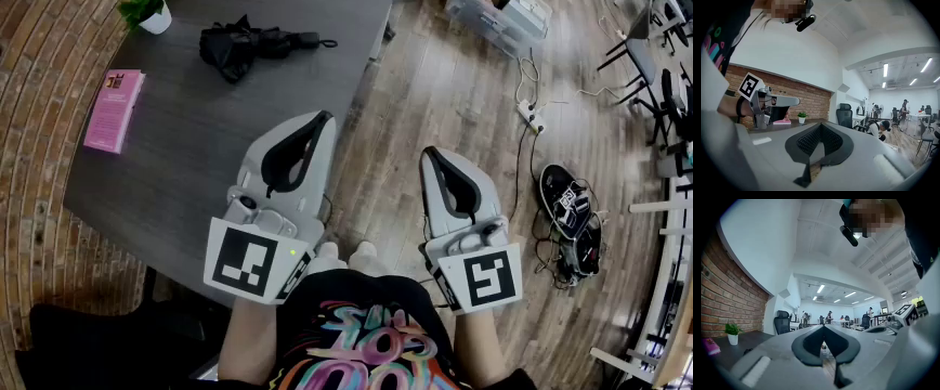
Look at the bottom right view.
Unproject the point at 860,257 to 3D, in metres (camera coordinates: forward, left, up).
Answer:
(1.966, -1.712, 1.754)

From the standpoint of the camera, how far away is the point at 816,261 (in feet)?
5.477

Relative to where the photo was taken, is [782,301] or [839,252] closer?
[782,301]

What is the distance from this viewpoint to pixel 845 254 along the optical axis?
75.54 inches

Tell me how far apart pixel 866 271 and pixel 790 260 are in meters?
3.805

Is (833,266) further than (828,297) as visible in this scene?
No

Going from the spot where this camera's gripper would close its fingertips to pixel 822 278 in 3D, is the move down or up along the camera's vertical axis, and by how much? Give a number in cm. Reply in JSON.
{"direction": "up", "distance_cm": 56.2}

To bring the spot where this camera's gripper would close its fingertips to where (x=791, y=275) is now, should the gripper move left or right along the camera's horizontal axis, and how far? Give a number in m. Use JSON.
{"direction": "left", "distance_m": 0.738}

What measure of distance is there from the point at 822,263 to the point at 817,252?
59.1 cm

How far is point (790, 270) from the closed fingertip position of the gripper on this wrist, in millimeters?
1498

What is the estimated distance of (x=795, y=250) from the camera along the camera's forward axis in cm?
140.0

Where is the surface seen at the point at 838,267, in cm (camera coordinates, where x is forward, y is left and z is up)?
(191.5, -60.3, 109.5)

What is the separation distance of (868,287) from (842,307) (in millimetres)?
3516

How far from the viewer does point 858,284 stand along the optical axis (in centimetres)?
203.9

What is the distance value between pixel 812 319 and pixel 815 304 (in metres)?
1.350

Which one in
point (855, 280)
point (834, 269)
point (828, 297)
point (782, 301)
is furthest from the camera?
point (828, 297)

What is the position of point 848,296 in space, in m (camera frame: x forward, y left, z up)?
(4.886, -2.409, -0.018)

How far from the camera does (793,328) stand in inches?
56.17

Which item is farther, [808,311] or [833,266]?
[808,311]

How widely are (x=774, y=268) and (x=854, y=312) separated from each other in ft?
21.577

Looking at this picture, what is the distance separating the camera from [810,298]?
5181 millimetres

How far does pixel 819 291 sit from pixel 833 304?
2.246 m

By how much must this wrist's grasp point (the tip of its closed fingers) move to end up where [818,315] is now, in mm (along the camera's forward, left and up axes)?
(4852, 302, -1704)

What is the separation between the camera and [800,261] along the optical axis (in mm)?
1482

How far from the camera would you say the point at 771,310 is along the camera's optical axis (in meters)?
0.828

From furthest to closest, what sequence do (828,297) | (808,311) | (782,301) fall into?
1. (828,297)
2. (808,311)
3. (782,301)

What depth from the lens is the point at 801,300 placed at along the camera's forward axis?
4.964m
